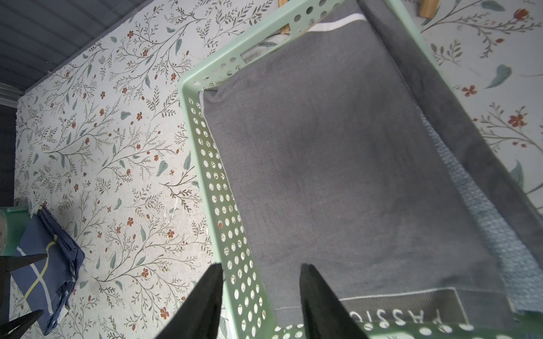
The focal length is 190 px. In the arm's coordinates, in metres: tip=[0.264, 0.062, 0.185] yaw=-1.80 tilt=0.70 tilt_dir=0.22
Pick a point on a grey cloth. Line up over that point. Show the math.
Grey cloth: at (338, 176)
Going straight down, the gripper lands at: (302, 235)
Error right in the image ≈ 0.038 m
Error up in the image ≈ 0.056 m
Image right, in the arm's axes = (cos(yaw), sin(yaw)) = (cos(-1.80), sin(-1.80)) = (-0.227, -0.974)
Image up, in the arm's axes = (-sin(yaw), cos(yaw)) = (0.974, -0.227)
Move = error right × image right + error up × image up = 0.038 × (-0.227, -0.974) + 0.056 × (0.974, -0.227) = (0.046, -0.050) m
Goal = tip + move = (0.264, 0.062) + (0.046, -0.050) = (0.310, 0.012) m
Length of the move = √(0.046² + (-0.050)²) = 0.068 m
Lined up already (within 0.02 m)? 0.068 ≥ 0.02, so no
